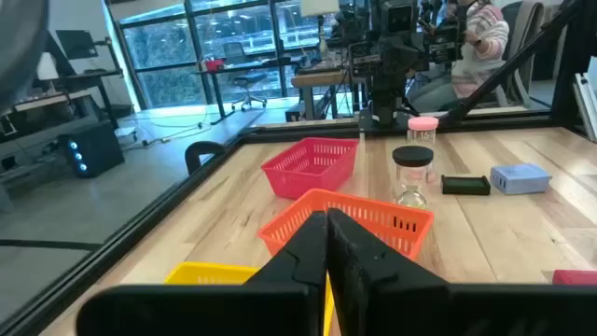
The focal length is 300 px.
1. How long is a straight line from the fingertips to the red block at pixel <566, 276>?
Around 284 millimetres to the red block at pixel <566, 276>.
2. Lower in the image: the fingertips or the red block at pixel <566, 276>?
The red block at pixel <566, 276> is lower in the image.
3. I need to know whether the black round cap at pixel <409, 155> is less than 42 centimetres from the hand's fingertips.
yes
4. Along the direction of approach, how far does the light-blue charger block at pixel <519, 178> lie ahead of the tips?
That'd be 290 millimetres.
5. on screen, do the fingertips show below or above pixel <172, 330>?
The fingertips appear above pixel <172, 330> in the photo.
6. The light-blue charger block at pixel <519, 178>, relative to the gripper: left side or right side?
I'd say right.
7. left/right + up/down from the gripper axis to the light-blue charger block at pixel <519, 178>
In the gripper frame, pointing the fingers straight at the light-blue charger block at pixel <519, 178> calls for a shift of 291 millimetres to the right and 96 millimetres down.
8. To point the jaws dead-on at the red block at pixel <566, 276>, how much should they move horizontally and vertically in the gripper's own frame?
The in-plane displacement from the gripper axis to the red block at pixel <566, 276> amounts to 225 millimetres to the right and 123 millimetres down.
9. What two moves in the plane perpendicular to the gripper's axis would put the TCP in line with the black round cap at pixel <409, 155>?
To line the gripper up with the black round cap at pixel <409, 155> in its own frame, it should move 115 millimetres to the right and 47 millimetres down.
